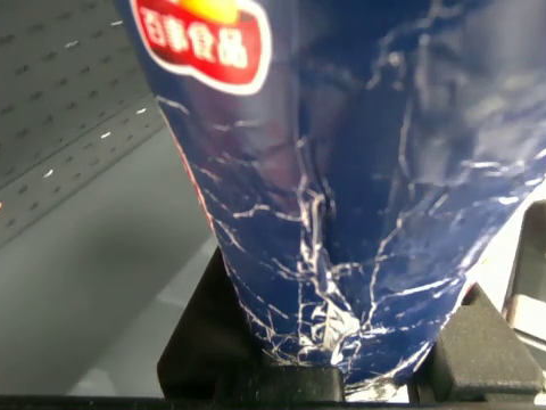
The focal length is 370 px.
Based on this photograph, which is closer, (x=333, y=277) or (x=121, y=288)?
(x=333, y=277)

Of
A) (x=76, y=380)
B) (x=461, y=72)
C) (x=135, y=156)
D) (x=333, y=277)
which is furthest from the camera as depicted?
(x=135, y=156)

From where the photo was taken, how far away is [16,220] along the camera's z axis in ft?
1.198

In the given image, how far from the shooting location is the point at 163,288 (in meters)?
0.358

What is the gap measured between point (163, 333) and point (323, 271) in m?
0.311

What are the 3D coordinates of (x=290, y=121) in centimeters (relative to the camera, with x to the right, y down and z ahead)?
(0.2, -0.9, 4.1)

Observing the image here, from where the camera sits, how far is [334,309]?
6.0cm

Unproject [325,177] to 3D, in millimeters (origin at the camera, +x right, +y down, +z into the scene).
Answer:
(6, -3, 45)

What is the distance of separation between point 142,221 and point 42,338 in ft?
0.445

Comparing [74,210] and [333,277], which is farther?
[74,210]

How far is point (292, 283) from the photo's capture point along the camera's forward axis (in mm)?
59

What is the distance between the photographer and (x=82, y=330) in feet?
1.072

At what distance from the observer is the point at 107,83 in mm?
393

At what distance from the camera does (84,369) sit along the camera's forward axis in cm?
30.7

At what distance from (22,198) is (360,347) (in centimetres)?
38.2

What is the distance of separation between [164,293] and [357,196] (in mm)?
339

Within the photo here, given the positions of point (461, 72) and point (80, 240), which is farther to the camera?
point (80, 240)

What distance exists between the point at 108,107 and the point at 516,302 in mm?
497

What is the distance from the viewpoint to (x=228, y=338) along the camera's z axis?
7.6 cm

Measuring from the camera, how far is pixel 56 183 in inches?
15.25

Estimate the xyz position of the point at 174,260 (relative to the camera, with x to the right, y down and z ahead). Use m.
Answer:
(-0.095, 0.054, 0.379)

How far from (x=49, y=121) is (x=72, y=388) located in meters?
0.226

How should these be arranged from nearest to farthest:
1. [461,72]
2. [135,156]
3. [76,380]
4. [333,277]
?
[461,72], [333,277], [76,380], [135,156]
